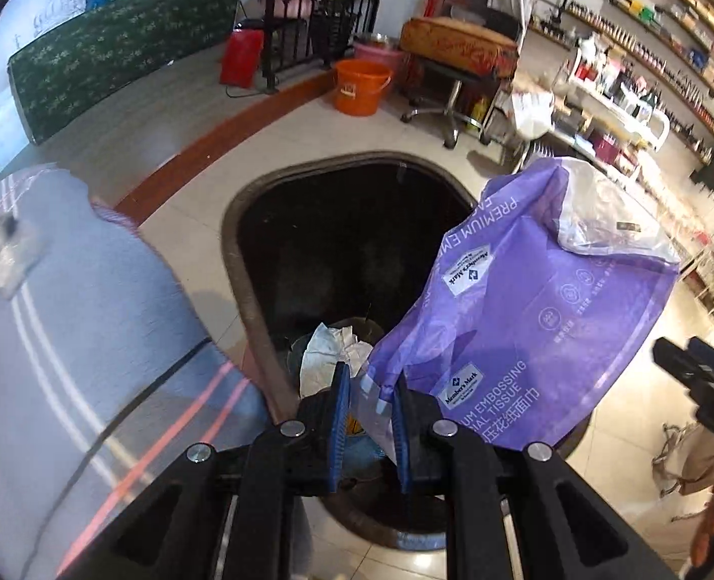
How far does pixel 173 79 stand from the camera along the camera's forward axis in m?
1.361

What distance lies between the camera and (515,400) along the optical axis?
0.384ft

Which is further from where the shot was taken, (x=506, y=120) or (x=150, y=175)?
(x=506, y=120)

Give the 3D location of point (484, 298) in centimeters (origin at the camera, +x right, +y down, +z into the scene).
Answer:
(5.5, 0.4, 12.7)

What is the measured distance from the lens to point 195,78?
4.432ft

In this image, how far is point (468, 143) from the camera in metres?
1.487

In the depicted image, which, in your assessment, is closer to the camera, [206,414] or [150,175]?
[206,414]

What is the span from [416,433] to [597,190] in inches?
5.38

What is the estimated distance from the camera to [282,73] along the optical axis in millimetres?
1376

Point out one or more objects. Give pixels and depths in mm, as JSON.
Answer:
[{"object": "tissue wrapper", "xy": [520, 316], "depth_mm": 120}, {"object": "bin", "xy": [238, 265], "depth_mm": 191}]

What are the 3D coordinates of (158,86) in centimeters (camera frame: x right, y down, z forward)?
(-124.4, -125.7, 130.7)

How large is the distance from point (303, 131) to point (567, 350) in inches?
58.22

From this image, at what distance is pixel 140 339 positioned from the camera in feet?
0.387

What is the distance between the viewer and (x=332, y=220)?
313mm

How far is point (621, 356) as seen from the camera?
0.320 feet

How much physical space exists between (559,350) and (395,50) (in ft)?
6.187

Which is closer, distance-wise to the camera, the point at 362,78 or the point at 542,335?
the point at 542,335

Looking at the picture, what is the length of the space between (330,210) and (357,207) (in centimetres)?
2.8
